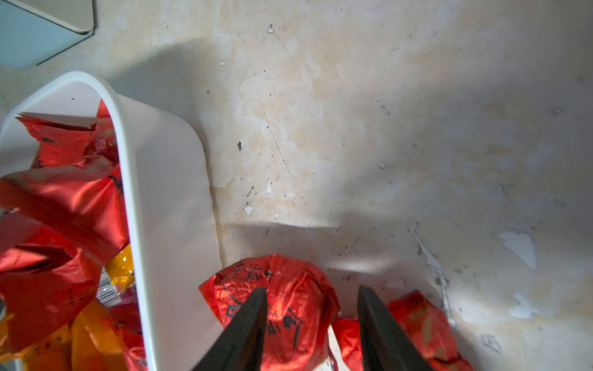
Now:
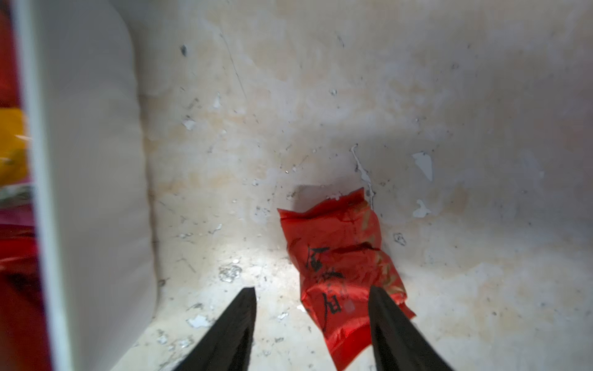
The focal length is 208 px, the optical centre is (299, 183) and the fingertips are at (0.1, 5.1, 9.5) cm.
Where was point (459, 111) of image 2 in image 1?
[574, 171]
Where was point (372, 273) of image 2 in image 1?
out of view
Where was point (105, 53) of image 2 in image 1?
[183, 174]
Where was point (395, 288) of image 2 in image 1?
out of view
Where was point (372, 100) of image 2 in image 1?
[433, 170]
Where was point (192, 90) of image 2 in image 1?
[249, 179]
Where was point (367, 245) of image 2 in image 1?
[437, 359]
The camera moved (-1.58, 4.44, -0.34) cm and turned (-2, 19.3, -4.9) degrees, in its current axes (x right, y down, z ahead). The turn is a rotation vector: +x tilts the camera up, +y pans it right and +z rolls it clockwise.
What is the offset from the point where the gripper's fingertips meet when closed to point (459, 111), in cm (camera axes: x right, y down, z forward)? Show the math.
In image 1: (574, 171)
Lens distortion: small
With the camera's turn undone = (574, 171) rotated by (2, -19.3, 4.9) degrees = (438, 183)
Parallax in y = 183 − 111 = 72 px
Pixels from centre = 183 − 183 = 0 px
Depth = (focal length × move down − pixels from centre × move ahead) ÷ parallax = (208 × 4.44 − 0 × (-0.34)) ÷ 72 = (923.52 − 0) ÷ 72 = 923.52 ÷ 72 = 12.8 cm
Right of the camera ≈ 9.8 cm
Down from the camera ≈ -4.1 cm
From the fingertips = (right, down, depth) − fingertips = (9.8, -4.1, 12.8) − (0.1, 5.1, 9.5) = (9.7, -9.2, 3.3) cm
Would the fingertips close on that exact spot? no
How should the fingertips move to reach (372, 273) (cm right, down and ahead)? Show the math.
In image 1: out of view, so can't triangulate
Depth ≈ 12.0 cm
Right of the camera ≈ 4.2 cm
Down from the camera ≈ 4.9 cm
From the fingertips = (right, down, depth) − fingertips = (4.2, 4.9, 12.0) − (0.1, 5.1, 9.5) = (4.1, -0.2, 2.5) cm
Would the fingertips close on that exact spot? no
